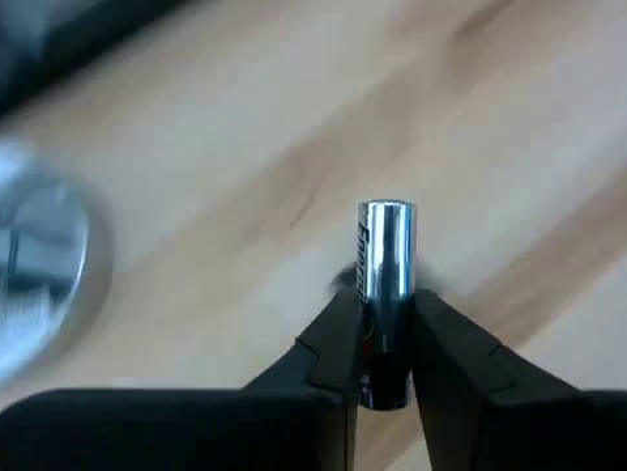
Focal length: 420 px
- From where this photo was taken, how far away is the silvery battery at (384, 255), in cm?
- Looks like 9.6cm.
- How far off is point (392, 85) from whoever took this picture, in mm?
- The depth is 198mm.
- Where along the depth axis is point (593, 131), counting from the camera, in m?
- It's about 0.183m away.
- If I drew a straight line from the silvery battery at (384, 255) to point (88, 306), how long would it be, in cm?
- About 13.7cm.
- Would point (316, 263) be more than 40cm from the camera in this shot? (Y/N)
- N
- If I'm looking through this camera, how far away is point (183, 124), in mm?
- Somewhere near 202mm.
